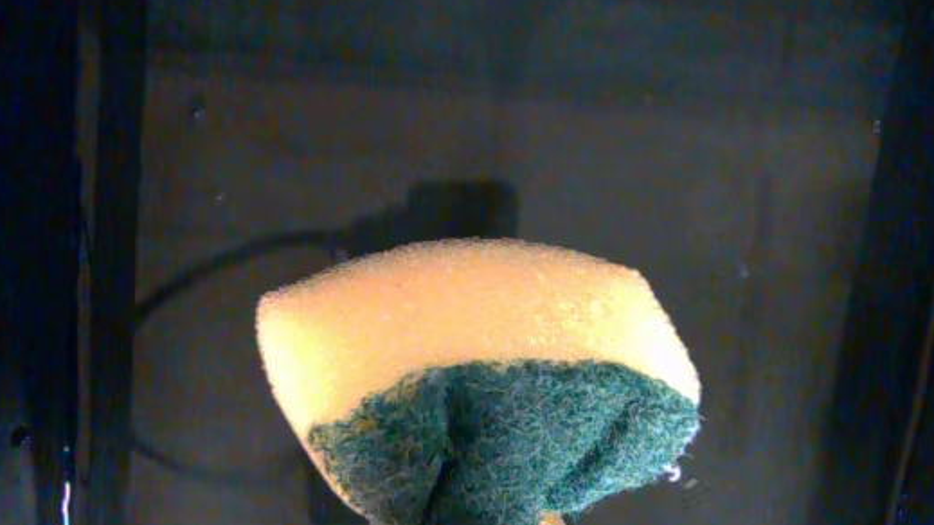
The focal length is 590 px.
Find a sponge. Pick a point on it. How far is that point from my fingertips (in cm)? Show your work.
Where the fingertips would meet: at (476, 522), depth: about 9.5 cm
Sponge: at (486, 383), depth: about 7.1 cm
Ahead = object depth - fingertip depth = 7.1 - 9.5 = -2.4 cm
Right of the fingertips: about 0.1 cm
Down from the fingertips: about -2.5 cm
Straight-line distance = sqrt(ahead^2 + right^2 + down^2) = sqrt((-2.4)^2 + 0.1^2 + (-2.5)^2) = 3.5 cm
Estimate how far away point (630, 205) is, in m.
0.122
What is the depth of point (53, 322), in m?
0.108
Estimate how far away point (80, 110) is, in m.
0.108
